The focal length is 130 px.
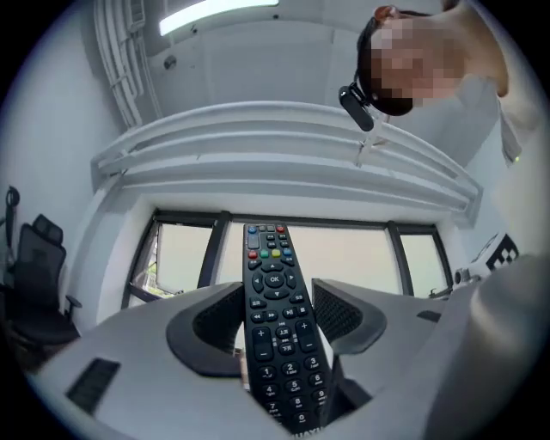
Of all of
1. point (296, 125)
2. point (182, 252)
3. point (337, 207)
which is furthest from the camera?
point (182, 252)

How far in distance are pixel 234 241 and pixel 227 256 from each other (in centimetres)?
14.0

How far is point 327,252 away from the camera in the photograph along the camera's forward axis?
1.047 metres

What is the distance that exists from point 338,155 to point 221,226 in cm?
106.1

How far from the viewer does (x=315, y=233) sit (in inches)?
44.78

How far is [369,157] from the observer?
0.770m

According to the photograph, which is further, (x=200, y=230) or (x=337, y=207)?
(x=200, y=230)

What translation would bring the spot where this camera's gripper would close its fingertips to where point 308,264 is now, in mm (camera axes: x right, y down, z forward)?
(251, 307, 891)

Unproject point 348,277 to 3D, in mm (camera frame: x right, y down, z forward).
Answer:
(591, 471, 931)

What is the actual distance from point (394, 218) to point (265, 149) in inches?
53.61

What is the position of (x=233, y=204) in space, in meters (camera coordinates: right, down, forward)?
(-0.355, -0.122, 1.053)

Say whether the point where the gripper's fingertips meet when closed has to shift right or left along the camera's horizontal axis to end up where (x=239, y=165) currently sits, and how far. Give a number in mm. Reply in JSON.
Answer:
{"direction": "left", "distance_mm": 304}

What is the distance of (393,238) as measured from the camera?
1.015 metres

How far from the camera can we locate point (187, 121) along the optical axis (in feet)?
2.042

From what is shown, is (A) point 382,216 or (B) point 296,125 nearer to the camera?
(B) point 296,125

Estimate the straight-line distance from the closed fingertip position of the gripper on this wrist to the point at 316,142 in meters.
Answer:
0.885

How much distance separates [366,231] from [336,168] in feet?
2.300

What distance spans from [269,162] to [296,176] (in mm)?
246

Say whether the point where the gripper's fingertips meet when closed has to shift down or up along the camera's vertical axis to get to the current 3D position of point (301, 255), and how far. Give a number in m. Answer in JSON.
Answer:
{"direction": "down", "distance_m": 0.244}

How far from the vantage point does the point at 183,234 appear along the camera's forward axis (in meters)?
1.192

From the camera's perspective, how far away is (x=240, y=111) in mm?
602

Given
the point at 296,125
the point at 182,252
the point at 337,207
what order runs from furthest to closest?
the point at 182,252 > the point at 337,207 > the point at 296,125

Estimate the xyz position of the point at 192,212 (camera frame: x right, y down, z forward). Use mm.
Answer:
(-832, -69, 1178)

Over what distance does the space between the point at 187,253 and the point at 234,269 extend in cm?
55.1

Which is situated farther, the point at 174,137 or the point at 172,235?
the point at 172,235

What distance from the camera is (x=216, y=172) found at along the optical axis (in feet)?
3.429

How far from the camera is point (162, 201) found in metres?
1.063
